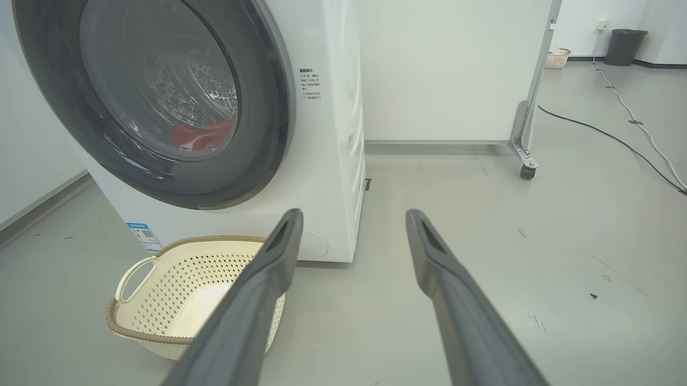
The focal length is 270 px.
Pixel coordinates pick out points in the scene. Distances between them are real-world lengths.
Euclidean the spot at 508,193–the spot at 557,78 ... 1.738 metres
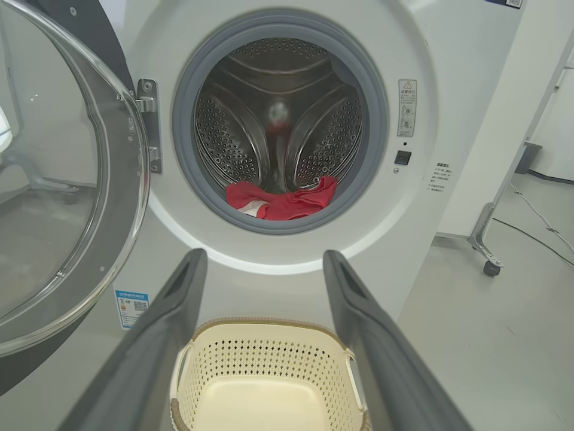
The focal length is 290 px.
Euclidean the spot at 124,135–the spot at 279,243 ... 0.312 metres
